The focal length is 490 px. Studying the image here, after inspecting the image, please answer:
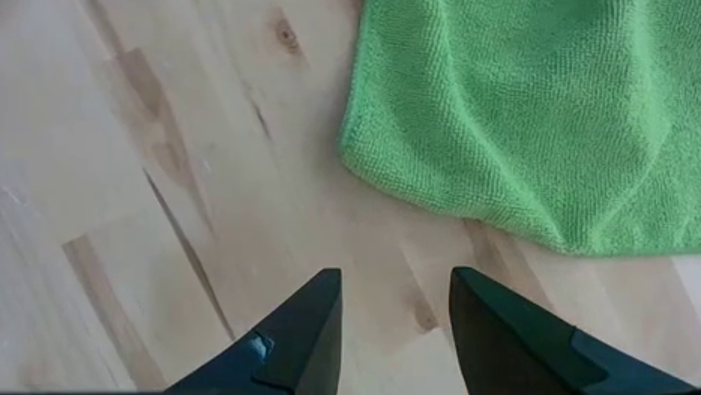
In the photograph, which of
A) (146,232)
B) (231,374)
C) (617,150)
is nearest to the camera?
(231,374)

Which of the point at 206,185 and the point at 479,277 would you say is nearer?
the point at 479,277

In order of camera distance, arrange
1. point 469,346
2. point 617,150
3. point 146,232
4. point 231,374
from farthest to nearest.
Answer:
point 617,150
point 146,232
point 469,346
point 231,374

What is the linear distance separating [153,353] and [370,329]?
0.096m

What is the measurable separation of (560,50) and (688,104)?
93 mm

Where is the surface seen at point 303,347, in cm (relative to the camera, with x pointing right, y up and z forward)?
(-0.6, -2.1, 6.7)

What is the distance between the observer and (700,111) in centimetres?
26.2

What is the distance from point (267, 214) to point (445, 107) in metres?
0.094

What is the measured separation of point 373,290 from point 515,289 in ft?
0.240

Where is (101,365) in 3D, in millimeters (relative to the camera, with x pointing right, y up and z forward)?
(-105, -71, 206)

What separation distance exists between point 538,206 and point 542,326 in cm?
17.2

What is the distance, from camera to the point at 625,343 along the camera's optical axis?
9.82 inches

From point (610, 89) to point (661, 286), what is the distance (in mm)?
113

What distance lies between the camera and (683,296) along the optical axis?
25.8 centimetres

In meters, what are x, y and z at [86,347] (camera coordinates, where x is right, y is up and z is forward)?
(-0.111, -0.063, 0.206)

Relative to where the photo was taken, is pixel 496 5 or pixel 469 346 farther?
pixel 496 5

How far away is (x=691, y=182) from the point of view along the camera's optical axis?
259 millimetres

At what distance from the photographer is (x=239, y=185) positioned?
8.75 inches

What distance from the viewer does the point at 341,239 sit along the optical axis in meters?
0.228

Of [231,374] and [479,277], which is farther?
[479,277]

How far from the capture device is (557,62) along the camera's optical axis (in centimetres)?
22.7

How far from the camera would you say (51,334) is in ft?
0.669

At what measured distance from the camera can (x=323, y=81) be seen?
23.3 centimetres
